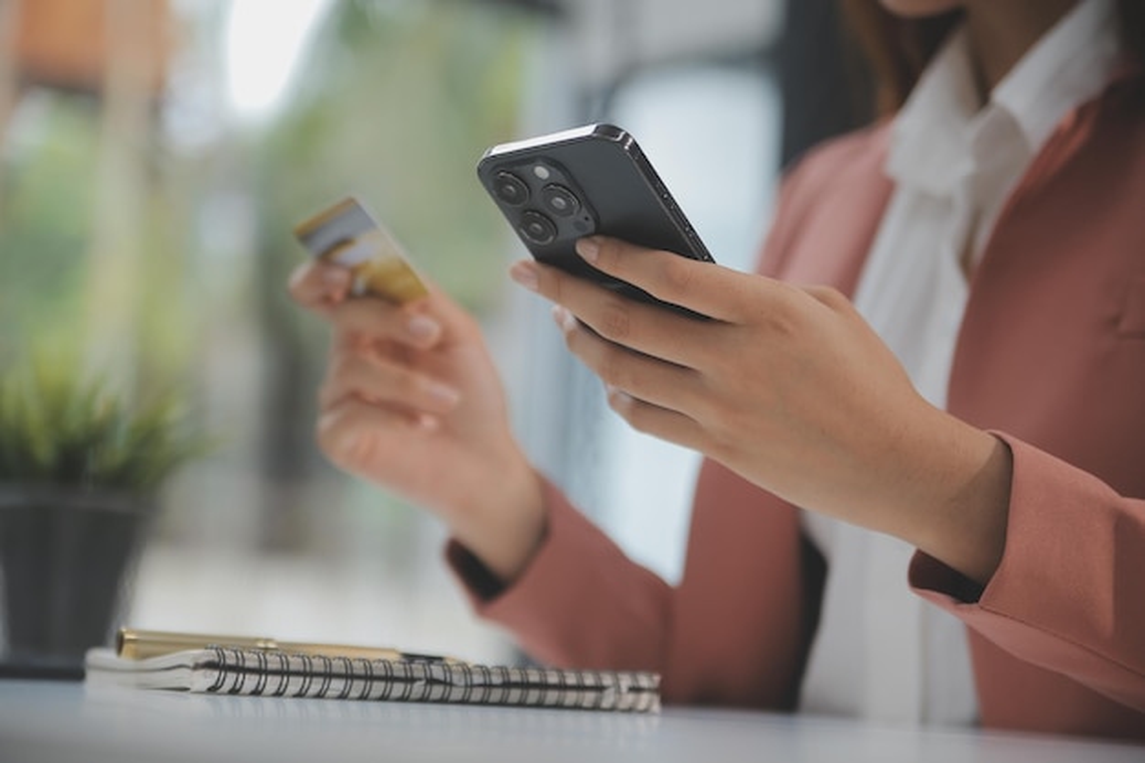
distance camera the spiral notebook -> Estimated at 856 mm.
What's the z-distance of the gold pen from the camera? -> It's 918 mm away.
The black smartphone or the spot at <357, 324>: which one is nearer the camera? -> That's the black smartphone.
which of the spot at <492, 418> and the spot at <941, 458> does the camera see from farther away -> The spot at <492, 418>.
